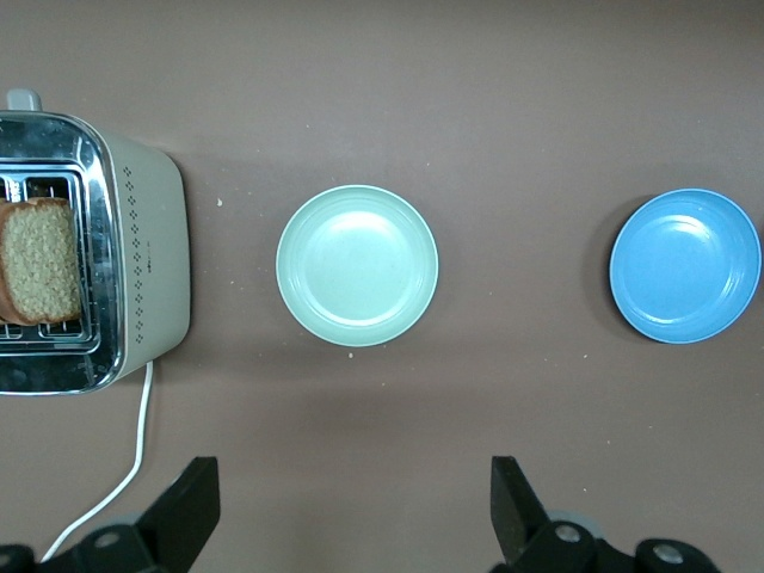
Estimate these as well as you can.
<question>Side offset from my fingertips to the toaster near (121,185), in cm? Round it. Tell me briefly.</question>
<answer>23 centimeters to the left, approximately.</answer>
<question>How far back from the lens is the toaster near (121,185), in cm? Round it. Answer in a sentence.</question>
<answer>That's 42 centimeters.</answer>
<question>Looking through the gripper camera, what's the vertical distance between the gripper's aim line and the toaster near (121,185), in cm? Round it. Tell me briefly.</question>
<answer>Around 14 centimeters up, I think.</answer>
